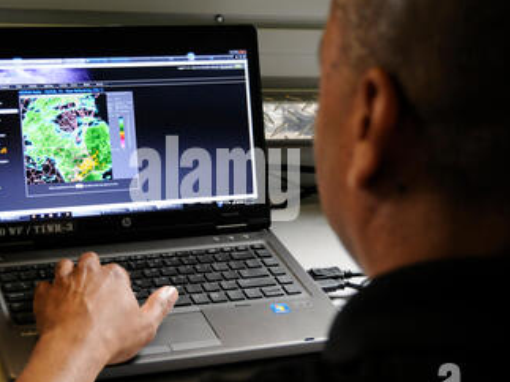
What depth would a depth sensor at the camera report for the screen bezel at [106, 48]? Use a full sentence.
The depth at the screen bezel at [106, 48] is 4.2 feet.
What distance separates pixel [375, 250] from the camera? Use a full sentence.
From where the picture was taken, pixel [375, 250] is about 3.0 feet away.
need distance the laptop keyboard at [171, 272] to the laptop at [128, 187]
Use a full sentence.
As the crow flies, the laptop keyboard at [171, 272] to the laptop at [128, 187] is 0.4 feet.
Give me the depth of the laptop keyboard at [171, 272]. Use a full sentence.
The laptop keyboard at [171, 272] lies at roughly 4.0 feet from the camera.
